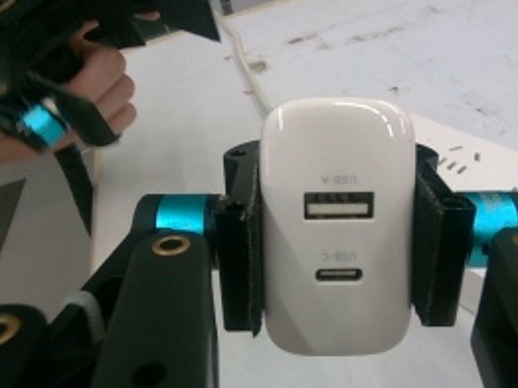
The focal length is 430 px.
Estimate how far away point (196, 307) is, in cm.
6.1
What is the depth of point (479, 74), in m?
0.361
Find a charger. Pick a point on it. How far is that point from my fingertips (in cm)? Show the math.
Where the fingertips would meet: pixel (326, 224), depth ≈ 11.2 cm
Charger: pixel (335, 224), depth ≈ 8.8 cm
Ahead = object depth - fingertip depth = 8.8 - 11.2 = -2.4 cm
Right of the fingertips ≈ 0.0 cm
Down from the fingertips ≈ -0.1 cm
Distance = √(ahead² + right² + down²) = √((-2.4)² + 0.0² + (-0.1)²) = 2.4 cm
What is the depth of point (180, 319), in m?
0.058
